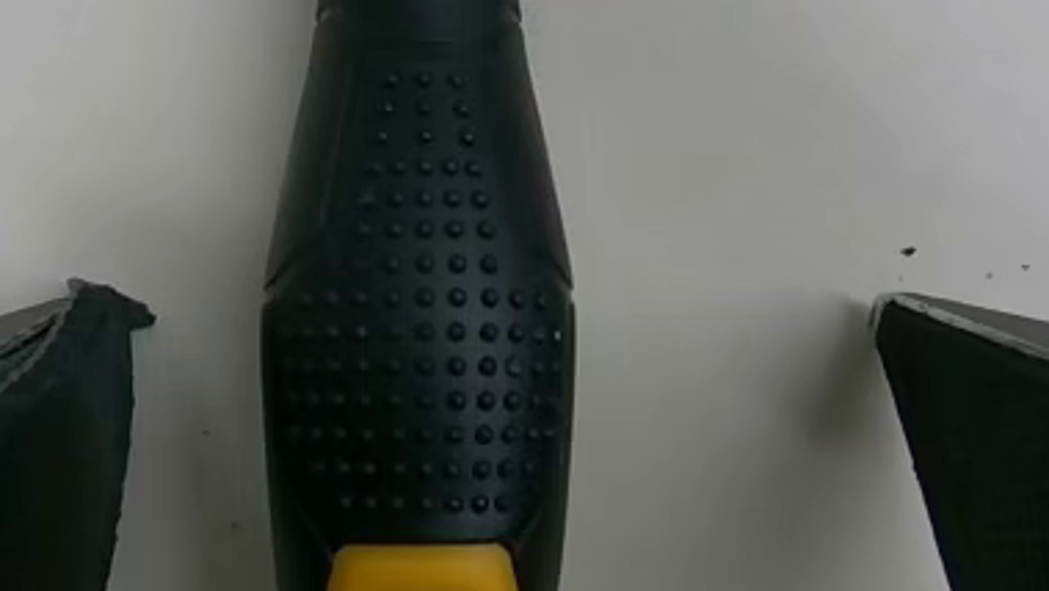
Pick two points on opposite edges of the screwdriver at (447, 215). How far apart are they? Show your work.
Physical size: about 2.2 cm
Edge pixels: (277, 215), (559, 215)
Size in pixels = 559 - 277 = 282 px
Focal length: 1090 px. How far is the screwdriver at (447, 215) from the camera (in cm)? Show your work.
Distance = focal length * physical size / size in pixels = 1090 * 2.2 / 282 = 8.5 cm
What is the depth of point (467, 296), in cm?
8.2
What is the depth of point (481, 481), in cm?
8.1
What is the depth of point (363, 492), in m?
0.08
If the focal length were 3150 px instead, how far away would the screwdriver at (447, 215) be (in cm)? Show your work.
Distance = focal length * physical size / size in pixels = 3150 * 2.2 / 282 = 24.6 cm
